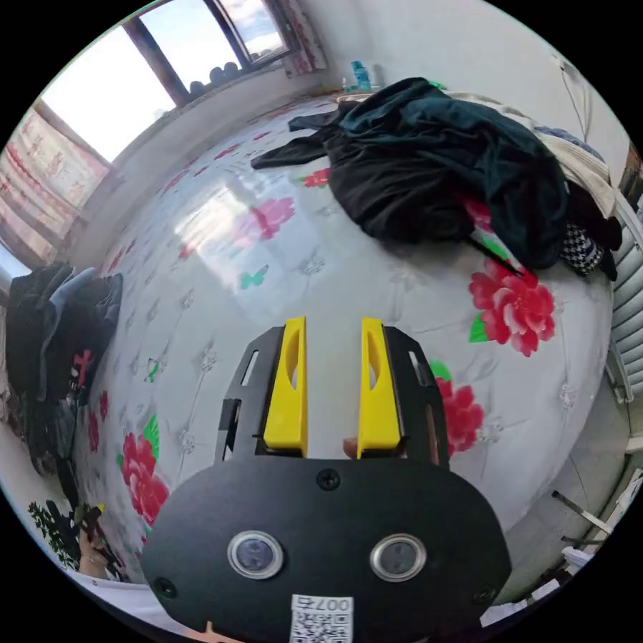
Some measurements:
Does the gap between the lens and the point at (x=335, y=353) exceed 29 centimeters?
no

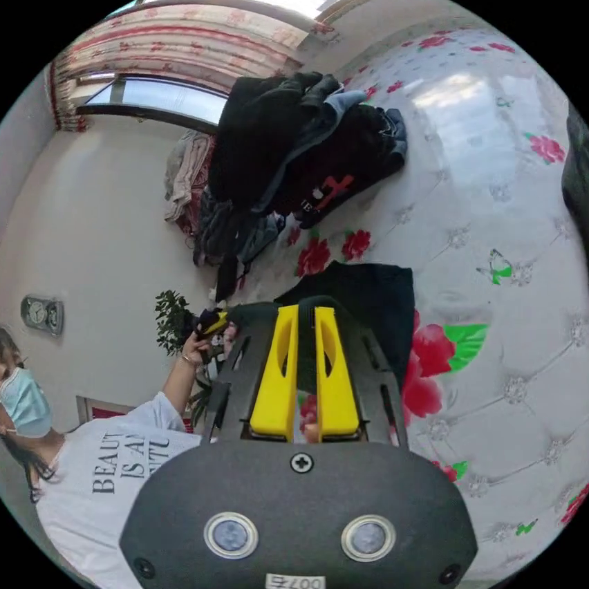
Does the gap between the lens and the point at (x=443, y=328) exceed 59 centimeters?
no

